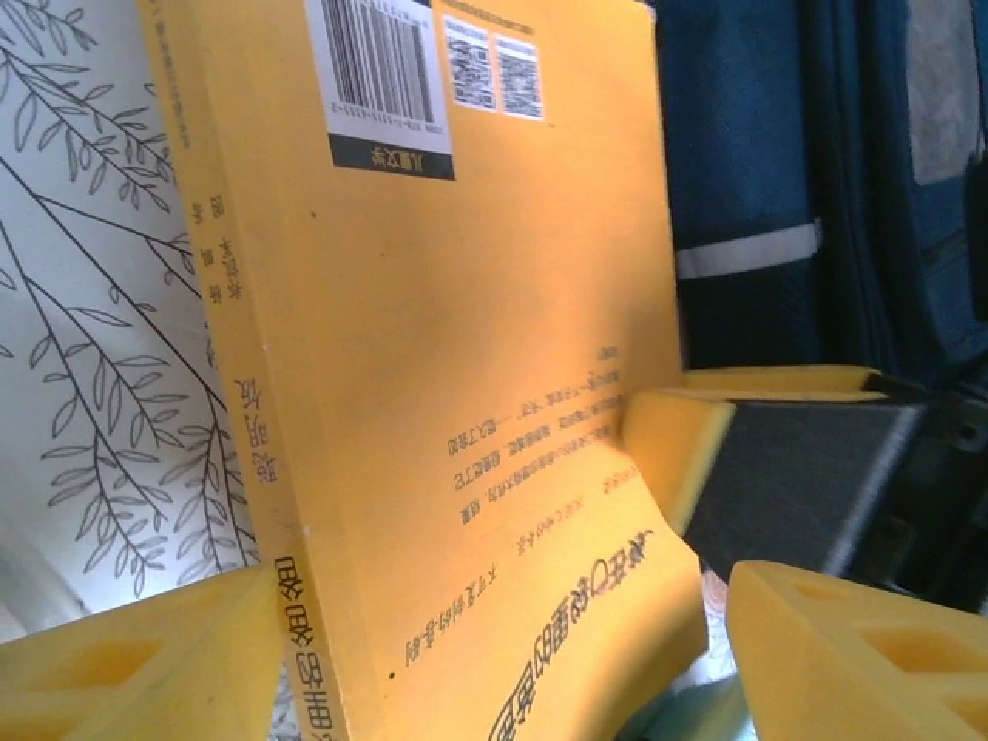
> Would a person facing the camera need to reach to their right to get the backpack @ [825, 119]?
no
> For someone being photographed and looking back at this camera, is the backpack @ [825, 119] on their right or left?
left
